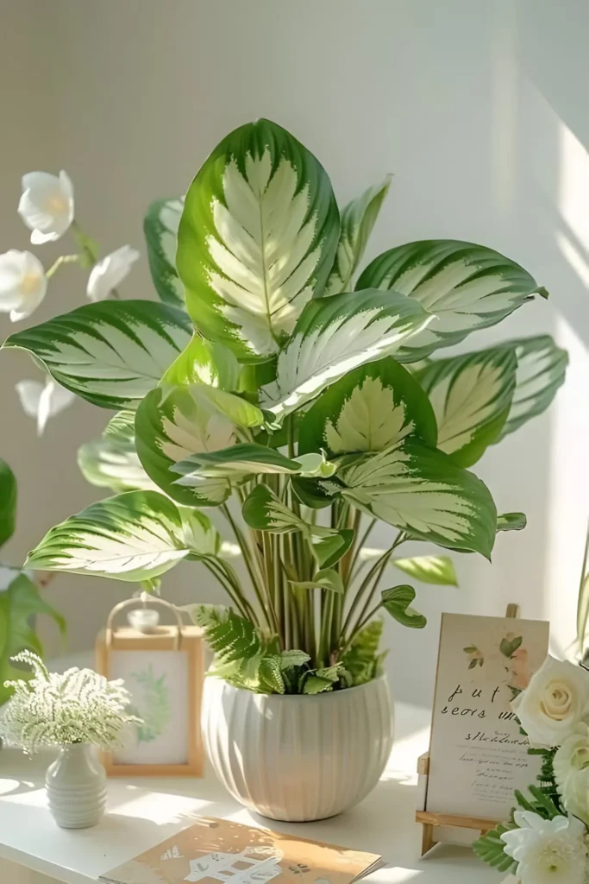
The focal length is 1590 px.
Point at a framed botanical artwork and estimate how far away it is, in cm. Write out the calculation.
Pixel: (156, 697)
Edge pixels: (153, 599), (167, 774)
Size in the image = √((167 - 153)² + (774 - 599)²) = 176 px
Actual size ≈ 17.6 cm
Distance = focal length × actual size / size in the image = 1590 × 17.6 / 176 = 159.0 cm
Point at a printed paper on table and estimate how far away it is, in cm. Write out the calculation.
Pixel: (482, 714)
Edge pixels: (470, 815), (494, 617)
Size in the image = √((494 - 470)² + (815 - 617)²) = 199 px
Actual size ≈ 17.6 cm
Distance = focal length × actual size / size in the image = 1590 × 17.6 / 199 = 140.6 cm
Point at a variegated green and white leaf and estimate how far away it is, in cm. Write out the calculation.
Pixel: (256, 237)
Edge pixels: (241, 358), (273, 123)
Size in the image = √((273 - 241)² + (358 - 123)²) = 237 px
Actual size ≈ 19.9 cm
Distance = focal length × actual size / size in the image = 1590 × 19.9 / 237 = 133.5 cm
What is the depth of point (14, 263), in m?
1.466
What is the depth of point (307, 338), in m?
1.319
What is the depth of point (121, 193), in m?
2.049
